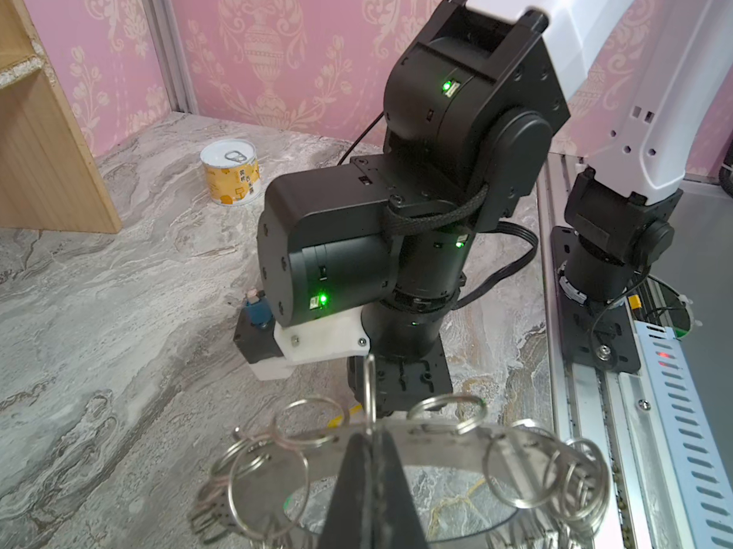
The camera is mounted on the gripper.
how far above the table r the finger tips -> About 9.6 inches.
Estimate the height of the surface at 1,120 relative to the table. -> About 5.9 inches.
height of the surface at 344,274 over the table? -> About 8.2 inches.
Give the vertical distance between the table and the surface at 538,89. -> About 10.9 inches.
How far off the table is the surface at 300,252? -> About 8.8 inches.
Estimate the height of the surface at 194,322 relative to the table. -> About 0.0 inches.
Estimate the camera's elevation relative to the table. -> About 13.5 inches.
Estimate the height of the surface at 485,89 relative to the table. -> About 11.0 inches.
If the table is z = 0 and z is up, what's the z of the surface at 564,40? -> About 11.6 inches.
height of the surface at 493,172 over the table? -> About 9.8 inches.
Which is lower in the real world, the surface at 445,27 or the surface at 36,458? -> The surface at 36,458.
